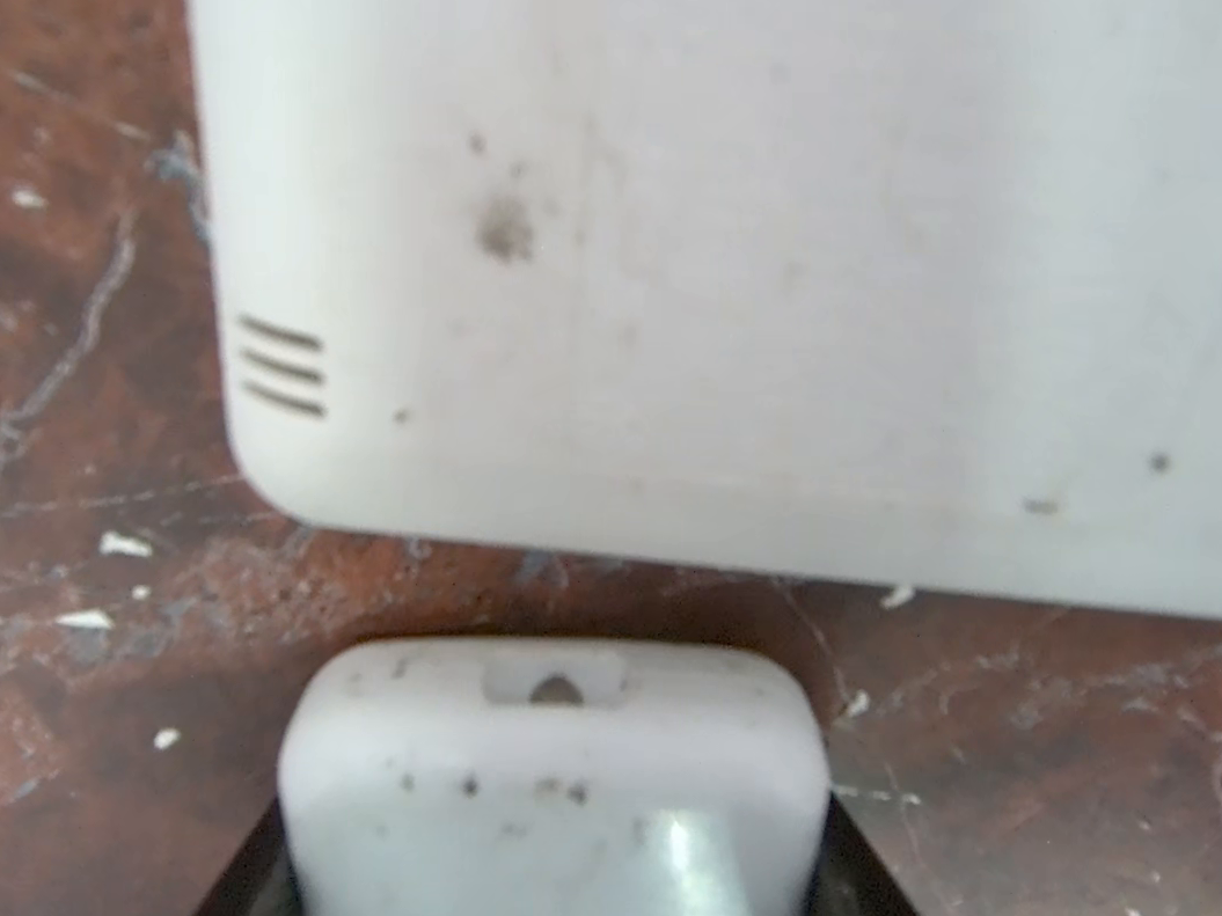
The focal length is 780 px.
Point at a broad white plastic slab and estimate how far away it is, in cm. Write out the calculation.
Pixel: (550, 866)
Opposite edges: (293, 862), (813, 862)
Span in pixels = 813 - 293 = 520 px
Actual span ≈ 5.2 cm
Distance = focal length * actual span / span in pixels = 780 * 5.2 / 520 = 7.8 cm
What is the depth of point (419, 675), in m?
0.078
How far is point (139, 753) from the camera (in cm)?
9.3
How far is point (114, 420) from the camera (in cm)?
7.6
